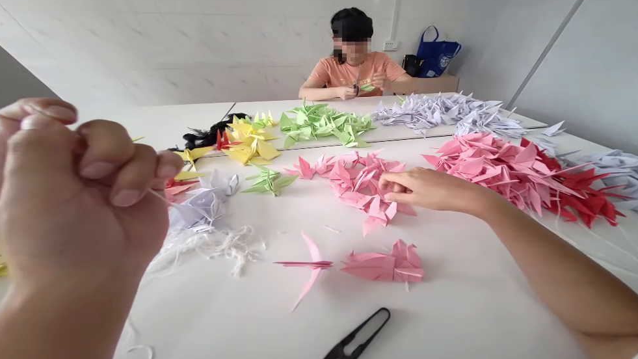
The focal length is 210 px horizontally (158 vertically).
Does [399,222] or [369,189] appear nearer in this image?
[399,222]

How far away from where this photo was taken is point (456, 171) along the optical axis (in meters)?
0.375

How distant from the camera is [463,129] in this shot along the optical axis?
61.5 centimetres

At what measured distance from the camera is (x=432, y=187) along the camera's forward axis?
23.9cm

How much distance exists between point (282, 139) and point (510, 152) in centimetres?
61.1

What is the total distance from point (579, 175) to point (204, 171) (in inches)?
34.39

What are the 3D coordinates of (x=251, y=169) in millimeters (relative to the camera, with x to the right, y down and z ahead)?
(-169, -36, 563)

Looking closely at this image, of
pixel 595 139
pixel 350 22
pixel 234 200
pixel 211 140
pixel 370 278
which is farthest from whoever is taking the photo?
pixel 595 139

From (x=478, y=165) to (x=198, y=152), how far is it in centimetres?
67.3

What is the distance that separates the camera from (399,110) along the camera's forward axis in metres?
0.726

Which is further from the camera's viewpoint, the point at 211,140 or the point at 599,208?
the point at 211,140

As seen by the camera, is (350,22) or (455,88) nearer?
(350,22)

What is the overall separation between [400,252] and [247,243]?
24.7 centimetres

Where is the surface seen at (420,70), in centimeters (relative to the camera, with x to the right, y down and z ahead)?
(91.2, -130.8, 162.0)

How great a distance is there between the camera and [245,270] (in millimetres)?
344

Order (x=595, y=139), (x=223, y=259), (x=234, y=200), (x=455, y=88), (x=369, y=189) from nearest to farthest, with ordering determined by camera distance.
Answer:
(x=223, y=259) → (x=369, y=189) → (x=234, y=200) → (x=595, y=139) → (x=455, y=88)

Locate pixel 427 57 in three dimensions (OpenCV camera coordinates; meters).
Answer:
(0.956, -1.435, 1.559)

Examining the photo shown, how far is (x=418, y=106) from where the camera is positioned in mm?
743

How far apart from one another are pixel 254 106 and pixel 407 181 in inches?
37.38

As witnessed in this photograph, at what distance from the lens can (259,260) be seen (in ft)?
1.158

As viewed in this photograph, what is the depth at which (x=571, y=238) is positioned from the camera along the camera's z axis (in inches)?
12.21

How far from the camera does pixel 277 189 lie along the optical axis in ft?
1.529

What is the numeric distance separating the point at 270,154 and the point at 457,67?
2326mm
